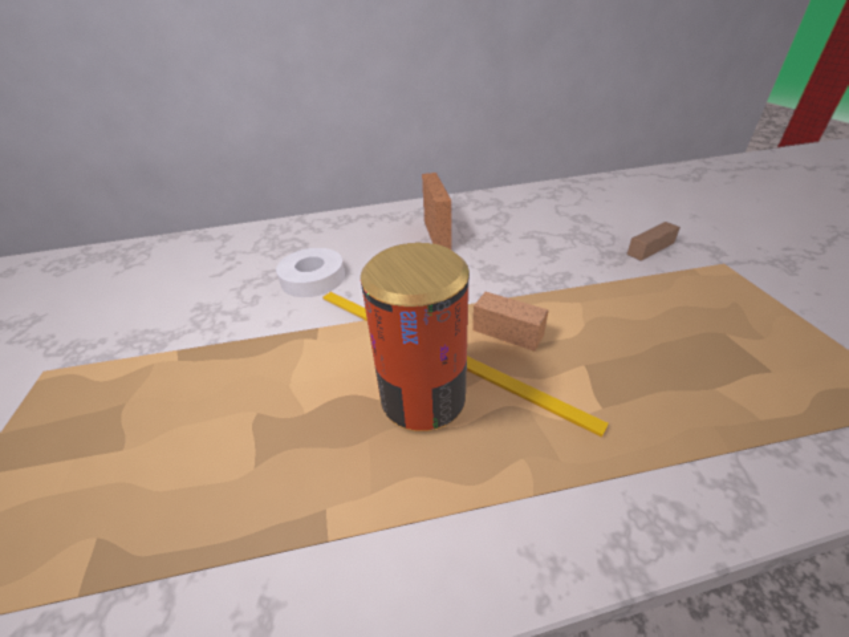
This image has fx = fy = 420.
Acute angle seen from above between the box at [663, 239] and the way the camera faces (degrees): 58°
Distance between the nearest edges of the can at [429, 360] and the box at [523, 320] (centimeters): 6 cm
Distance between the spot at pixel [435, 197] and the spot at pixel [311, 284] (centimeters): 17 cm
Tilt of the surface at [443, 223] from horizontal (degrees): 89°
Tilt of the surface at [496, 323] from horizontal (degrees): 90°
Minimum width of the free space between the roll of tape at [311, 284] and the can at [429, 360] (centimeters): 15 cm
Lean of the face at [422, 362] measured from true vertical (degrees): 0°
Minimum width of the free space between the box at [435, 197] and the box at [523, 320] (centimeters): 13 cm
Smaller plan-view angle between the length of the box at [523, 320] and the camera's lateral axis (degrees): 31°
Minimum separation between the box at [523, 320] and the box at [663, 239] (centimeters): 18 cm
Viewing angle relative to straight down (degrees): 51°
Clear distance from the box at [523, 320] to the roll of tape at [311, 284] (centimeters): 16 cm
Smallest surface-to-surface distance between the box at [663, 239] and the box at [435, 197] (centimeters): 20 cm
